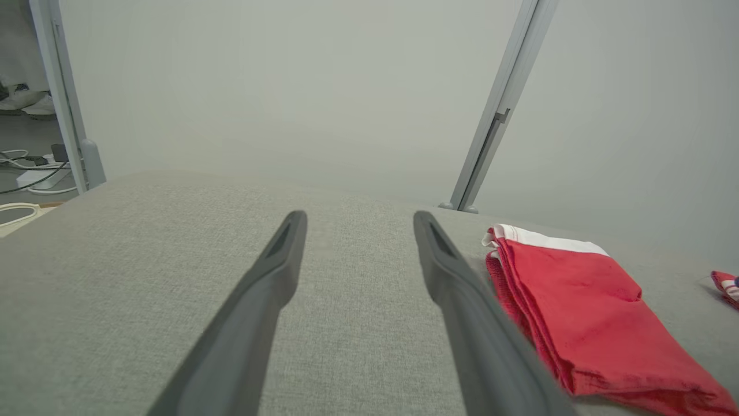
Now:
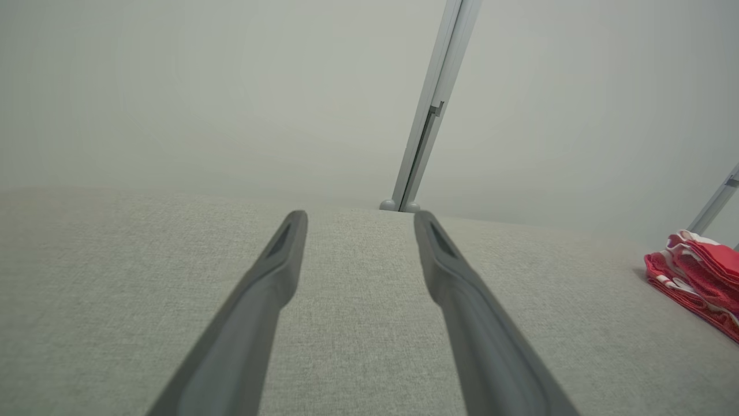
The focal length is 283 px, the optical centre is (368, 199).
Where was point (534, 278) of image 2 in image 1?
hidden
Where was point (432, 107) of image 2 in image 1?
[497, 114]
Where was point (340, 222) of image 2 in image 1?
[412, 214]
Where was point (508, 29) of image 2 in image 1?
[582, 38]
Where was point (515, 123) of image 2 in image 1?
[585, 132]
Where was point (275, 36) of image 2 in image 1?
[356, 48]
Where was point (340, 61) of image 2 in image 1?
[412, 70]
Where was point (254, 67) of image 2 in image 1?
[335, 75]
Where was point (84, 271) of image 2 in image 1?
[223, 233]
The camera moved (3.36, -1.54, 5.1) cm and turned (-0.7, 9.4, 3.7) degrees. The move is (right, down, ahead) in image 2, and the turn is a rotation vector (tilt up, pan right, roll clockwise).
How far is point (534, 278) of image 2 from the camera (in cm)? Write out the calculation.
Match in image 1: hidden, so can't triangulate
Estimated depth: about 32.9 cm
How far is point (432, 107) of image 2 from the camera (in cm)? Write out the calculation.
Match in image 1: (497, 114)
Lens distortion: small
Corrected for the turn = (497, 114) rotated by (0.7, -9.4, -3.7) degrees = (439, 109)
Shift in x = 439 - 432 = 7 px, too small to triangulate
Estimated depth: about 65.5 cm
